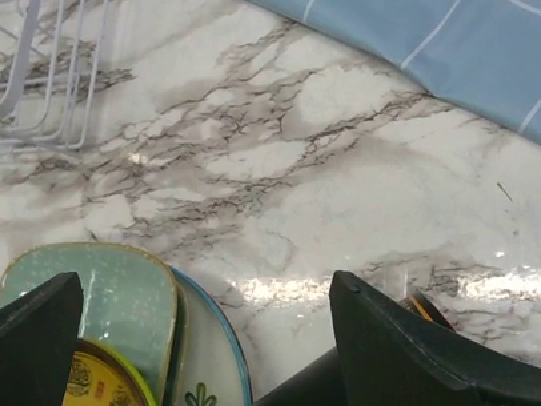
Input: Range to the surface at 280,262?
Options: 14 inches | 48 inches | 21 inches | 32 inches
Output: 14 inches
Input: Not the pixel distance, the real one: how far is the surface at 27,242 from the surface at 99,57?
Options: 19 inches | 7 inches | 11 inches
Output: 7 inches
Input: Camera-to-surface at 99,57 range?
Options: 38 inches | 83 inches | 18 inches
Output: 18 inches
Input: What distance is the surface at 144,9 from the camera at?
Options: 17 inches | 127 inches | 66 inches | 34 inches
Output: 17 inches
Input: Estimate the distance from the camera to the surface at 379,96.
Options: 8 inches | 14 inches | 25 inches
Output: 14 inches
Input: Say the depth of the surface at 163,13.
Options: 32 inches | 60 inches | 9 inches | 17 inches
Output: 17 inches
